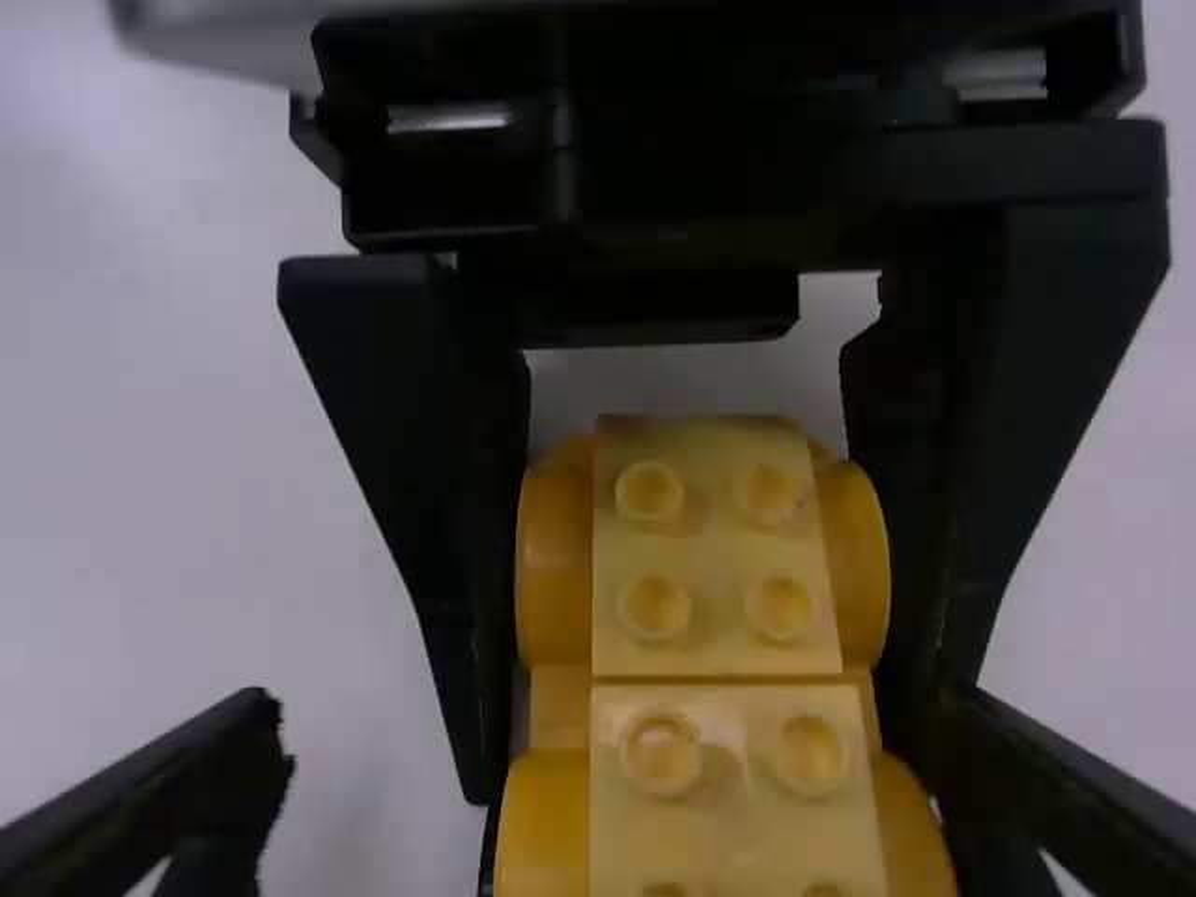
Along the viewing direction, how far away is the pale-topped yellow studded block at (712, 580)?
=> Roughly 9.7 cm
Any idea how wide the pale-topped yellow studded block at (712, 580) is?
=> Roughly 3.1 cm
